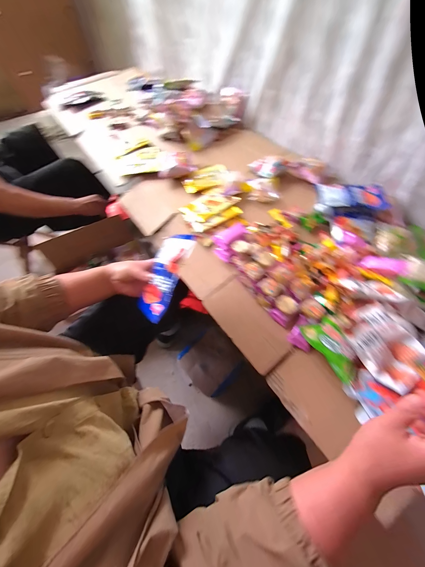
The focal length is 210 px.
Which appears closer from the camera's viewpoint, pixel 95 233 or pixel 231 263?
pixel 231 263

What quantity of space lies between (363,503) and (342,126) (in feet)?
2.780

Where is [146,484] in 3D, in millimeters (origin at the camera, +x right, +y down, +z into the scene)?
(-83, 252, 259)

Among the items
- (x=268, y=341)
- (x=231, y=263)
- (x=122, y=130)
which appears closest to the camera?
(x=268, y=341)

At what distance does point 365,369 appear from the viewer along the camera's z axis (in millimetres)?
423

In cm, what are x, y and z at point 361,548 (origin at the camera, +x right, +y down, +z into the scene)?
(59.2, 105.4, 84.4)

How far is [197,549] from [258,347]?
1.017 feet

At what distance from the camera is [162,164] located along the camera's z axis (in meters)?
0.728

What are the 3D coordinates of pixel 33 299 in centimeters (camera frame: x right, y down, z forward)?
(-31.5, 2.8, 35.7)

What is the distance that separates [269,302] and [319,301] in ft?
0.374

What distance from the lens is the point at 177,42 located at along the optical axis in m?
0.927

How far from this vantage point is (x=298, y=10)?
53.7 centimetres

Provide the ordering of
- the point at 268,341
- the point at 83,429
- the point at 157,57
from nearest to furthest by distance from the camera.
the point at 83,429, the point at 268,341, the point at 157,57

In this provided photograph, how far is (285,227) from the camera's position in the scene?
1.893ft

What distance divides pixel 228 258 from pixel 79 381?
0.403 metres

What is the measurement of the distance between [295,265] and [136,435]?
0.488 m

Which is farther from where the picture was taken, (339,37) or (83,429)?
(339,37)

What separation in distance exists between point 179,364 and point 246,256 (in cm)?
47.9

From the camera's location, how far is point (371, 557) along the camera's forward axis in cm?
80.2

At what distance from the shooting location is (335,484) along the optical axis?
26.0cm

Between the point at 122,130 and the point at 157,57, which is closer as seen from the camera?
the point at 122,130

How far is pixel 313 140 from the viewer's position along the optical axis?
0.709 m

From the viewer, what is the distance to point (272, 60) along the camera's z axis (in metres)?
0.674
